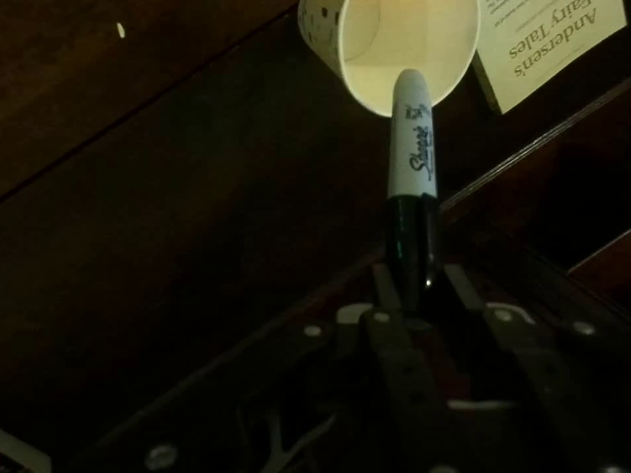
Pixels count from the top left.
[request] What's the range from the camera to the point at (146, 259) in cm? Reply in plain English.
[reply] Looks like 40 centimetres.
[request] Could you check if the point at (599, 259) is closer to the camera than 20 centimetres? True or false?
[reply] false
[request] In the actual world, the point at (290, 138) is how far from the point at (345, 288) in cm? Reply in plain English.
[reply] My estimate is 16 centimetres.
[request] What distance is the point at (290, 138) from the camera at in cm? Reply in plain English.
[reply] Close to 39 centimetres.
[request] Which one is closer to the lens, the point at (345, 288) or the point at (50, 209), in this image? Reply in plain English.
[reply] Looks like the point at (50, 209).
[request] Is the point at (342, 145) less than 20 centimetres out from the lens? True or false?
[reply] false
[request] How far is the point at (81, 178) from where the picture was taken in cm? Reply in plain English.
[reply] That's 35 centimetres.
